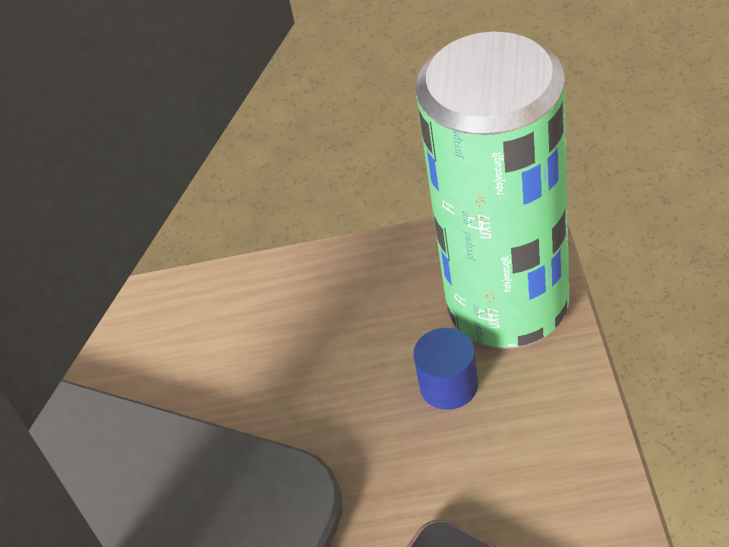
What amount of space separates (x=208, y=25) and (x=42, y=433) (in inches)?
7.31

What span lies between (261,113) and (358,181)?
239 millimetres

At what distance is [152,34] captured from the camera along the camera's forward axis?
431 millimetres

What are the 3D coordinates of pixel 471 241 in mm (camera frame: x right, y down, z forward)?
(41, -12, 471)

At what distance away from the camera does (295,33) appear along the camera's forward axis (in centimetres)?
213.2

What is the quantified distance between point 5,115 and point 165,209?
10.6cm

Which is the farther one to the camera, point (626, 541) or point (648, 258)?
point (648, 258)

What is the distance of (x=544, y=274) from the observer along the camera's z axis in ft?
1.603

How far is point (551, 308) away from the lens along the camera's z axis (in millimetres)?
508

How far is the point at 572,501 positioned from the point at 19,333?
218 mm

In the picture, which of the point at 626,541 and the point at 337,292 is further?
the point at 337,292

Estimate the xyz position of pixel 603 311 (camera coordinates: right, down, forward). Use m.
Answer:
(0.322, 0.051, 1.660)

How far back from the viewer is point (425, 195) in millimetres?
1842

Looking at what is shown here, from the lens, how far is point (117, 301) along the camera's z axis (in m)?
0.572

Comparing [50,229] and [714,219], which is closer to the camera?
[50,229]

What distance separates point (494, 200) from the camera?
1.474ft

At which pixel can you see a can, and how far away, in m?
(498, 184), 0.443 m

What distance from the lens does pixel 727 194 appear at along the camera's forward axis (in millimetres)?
1761
